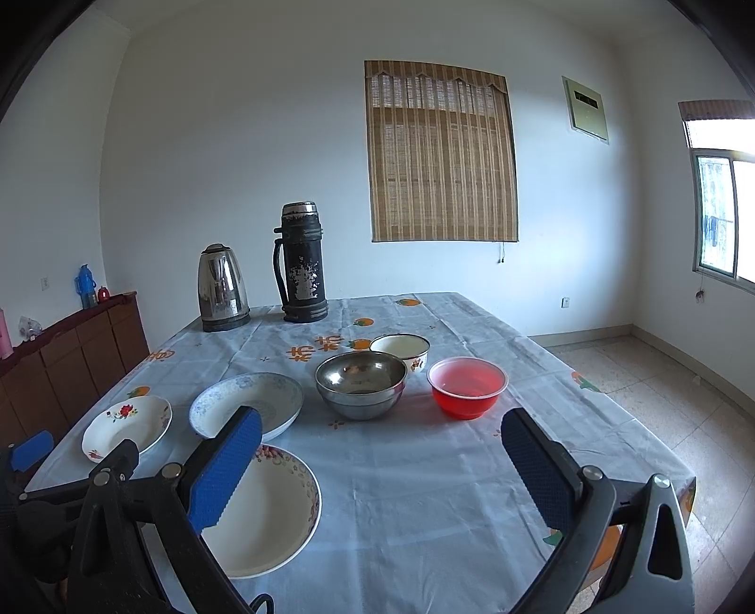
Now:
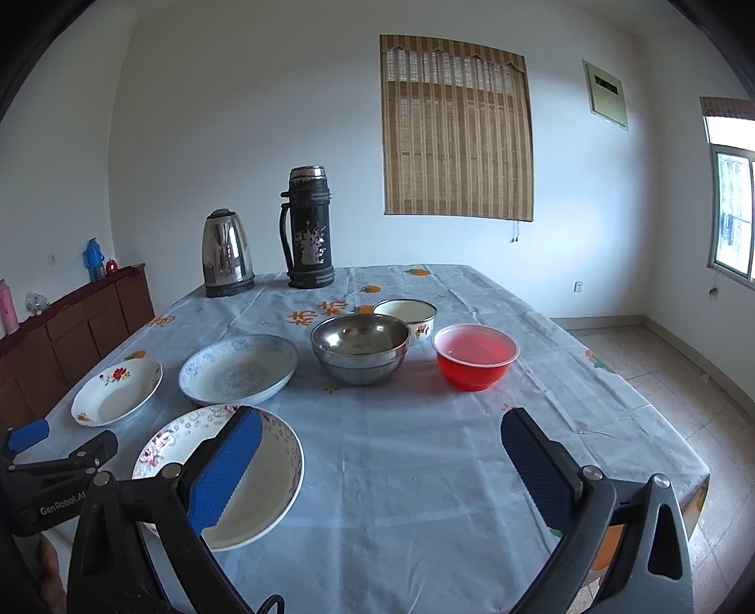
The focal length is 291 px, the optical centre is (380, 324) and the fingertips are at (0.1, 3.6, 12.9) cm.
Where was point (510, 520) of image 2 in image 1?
[508, 534]
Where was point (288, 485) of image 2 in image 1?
[307, 514]
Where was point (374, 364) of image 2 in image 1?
[375, 401]
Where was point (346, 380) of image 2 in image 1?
[349, 416]
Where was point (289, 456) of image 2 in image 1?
[305, 488]
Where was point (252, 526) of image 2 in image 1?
[277, 554]
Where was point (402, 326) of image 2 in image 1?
[399, 363]
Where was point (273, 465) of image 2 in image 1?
[291, 498]
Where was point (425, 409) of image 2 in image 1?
[425, 439]
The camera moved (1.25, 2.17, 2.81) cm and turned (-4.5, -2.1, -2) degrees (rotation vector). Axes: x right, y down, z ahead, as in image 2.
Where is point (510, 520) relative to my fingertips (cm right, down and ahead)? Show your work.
In image 1: (508, 534)
Lens distortion: too large to triangulate
Depth by eye ~ 18.1 cm
Right of the camera ~ 10.7 cm
Down from the camera ~ 16.1 cm
From the fingertips = (right, down, depth) - fingertips = (10.7, 16.1, 18.1) - (0.1, 3.6, 12.9) = (10.6, 12.5, 5.2) cm
Between the fingers? no
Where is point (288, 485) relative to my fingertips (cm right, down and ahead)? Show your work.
In image 1: (307, 514)
Lens distortion: noticeable, but triangulation still works here
Corrected for the turn = (307, 514) rotated by (4.5, 2.1, 2) degrees = (315, 479)
Shift in x = 315 - 288 = 27 px
Pixels from centre = 315 - 380 = -65 px
Depth = (focal length * move right - pixels from centre * move ahead) / shift = (291 * 1.25 - (-65) * 2.81) / 27 = (363.75 - (-182.65)) / 27 = 546.4 / 27 = 20.2 cm
Right of the camera ~ -7.5 cm
Down from the camera ~ 13.0 cm
From the fingertips = (right, down, depth) - fingertips = (-7.5, 13.0, 20.2) - (0.1, 3.6, 12.9) = (-7.6, 9.4, 7.3) cm
Between the fingers? no
